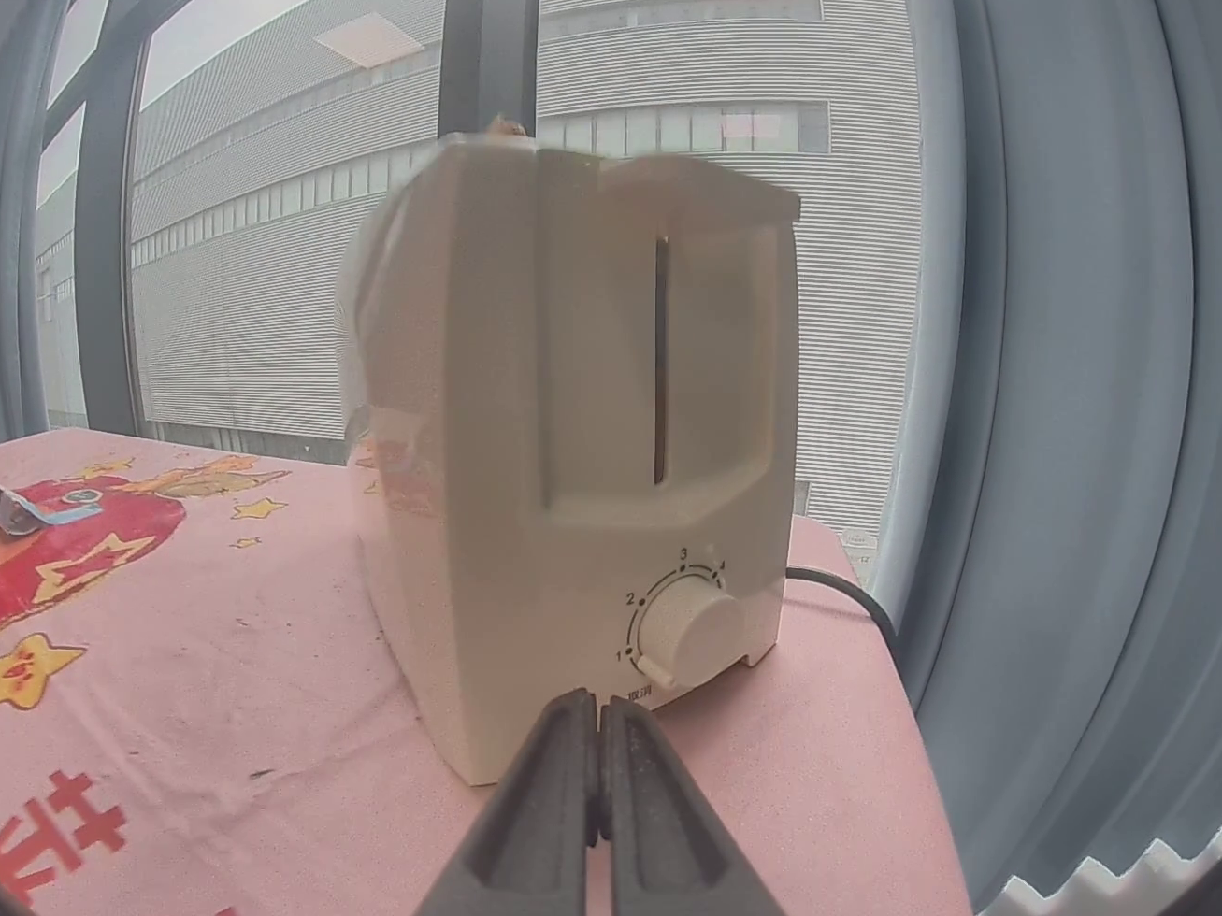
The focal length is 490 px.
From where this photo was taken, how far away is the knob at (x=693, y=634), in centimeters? I'd estimate 12.4 centimeters.
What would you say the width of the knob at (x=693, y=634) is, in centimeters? Roughly 3.3 centimeters.
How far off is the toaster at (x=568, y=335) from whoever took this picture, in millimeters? Close to 100 millimeters.
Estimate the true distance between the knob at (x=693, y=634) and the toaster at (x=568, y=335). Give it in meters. About 0.083 meters apart.
